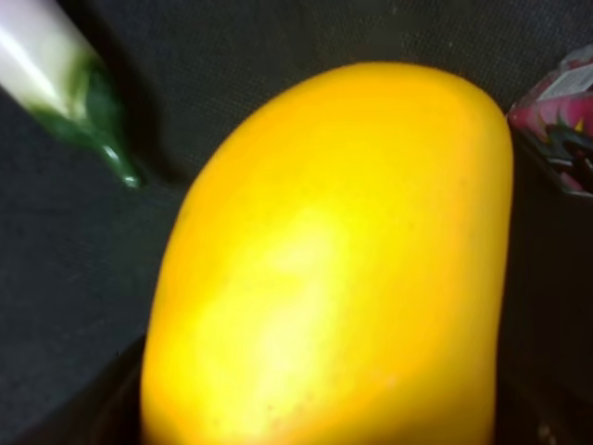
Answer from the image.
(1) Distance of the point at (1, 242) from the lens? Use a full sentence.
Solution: The point at (1, 242) lies at roughly 173 mm from the camera.
